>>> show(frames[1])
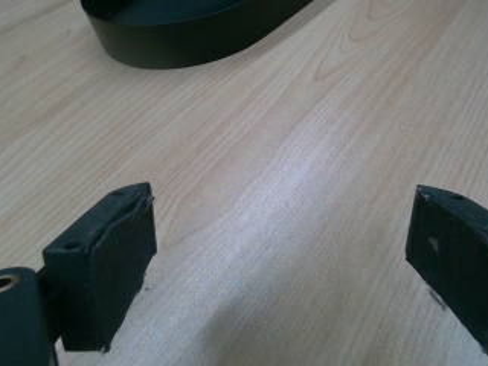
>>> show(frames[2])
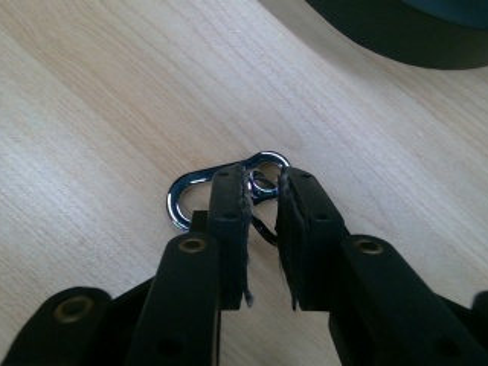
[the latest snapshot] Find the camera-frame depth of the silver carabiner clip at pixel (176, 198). 12.6 cm
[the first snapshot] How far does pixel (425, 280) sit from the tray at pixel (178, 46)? 19.0 cm
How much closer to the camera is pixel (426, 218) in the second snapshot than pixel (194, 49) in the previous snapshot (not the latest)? 7.9 cm
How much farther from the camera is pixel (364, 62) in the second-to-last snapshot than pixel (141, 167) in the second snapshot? 7.0 cm
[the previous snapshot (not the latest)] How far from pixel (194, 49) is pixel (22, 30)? 19.3 cm
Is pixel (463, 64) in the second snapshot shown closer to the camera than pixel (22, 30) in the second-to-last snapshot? yes
